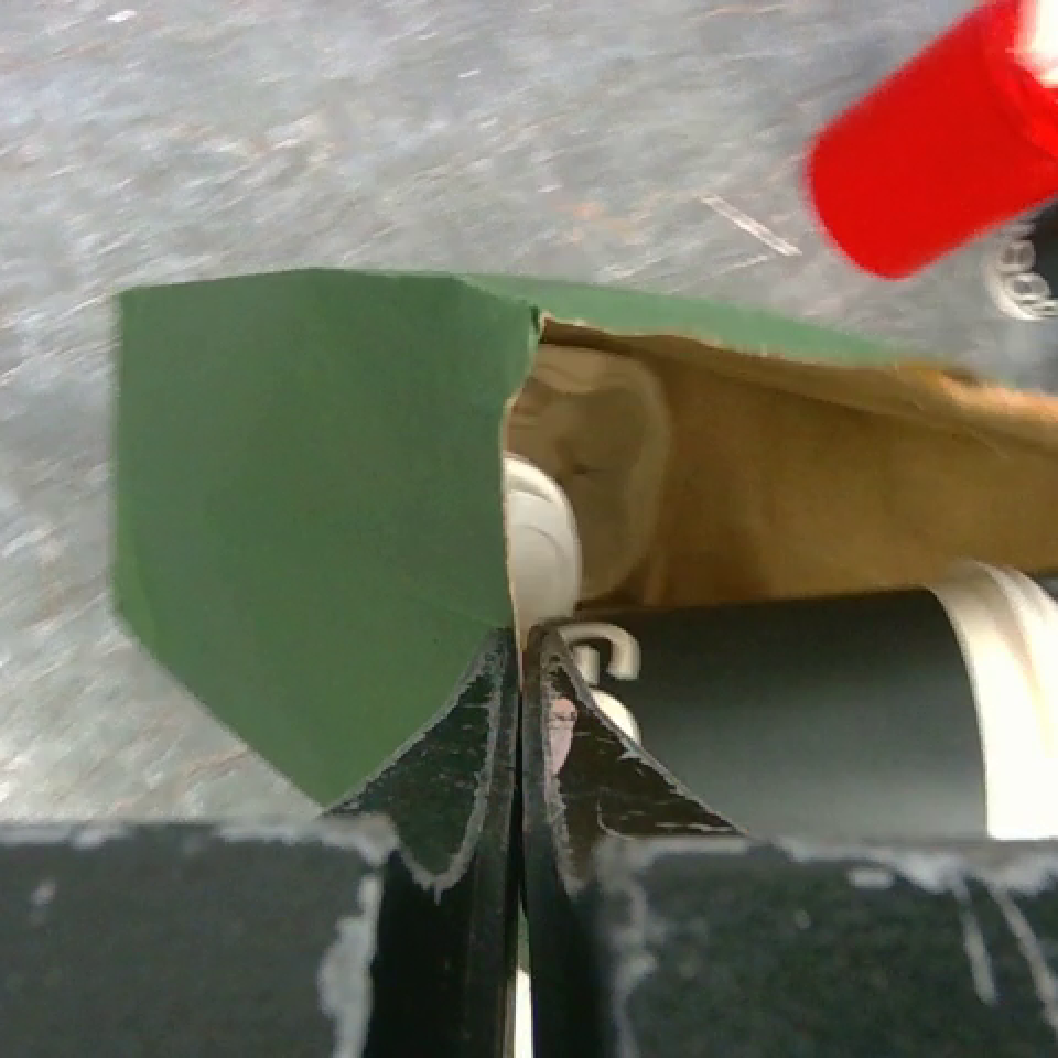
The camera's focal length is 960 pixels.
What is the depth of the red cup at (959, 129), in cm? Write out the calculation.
Physical size ≈ 9.5 cm
Opposite edges: (912, 60), (1017, 213)
Size in pixels = √((1017 − 912)² + (213 − 60)²) = 186 px
Depth = focal length × physical size / size in pixels = 960 × 9.5 / 186 = 49.0 cm
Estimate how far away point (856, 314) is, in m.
0.559
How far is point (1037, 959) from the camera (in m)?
0.031
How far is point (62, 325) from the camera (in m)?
0.383
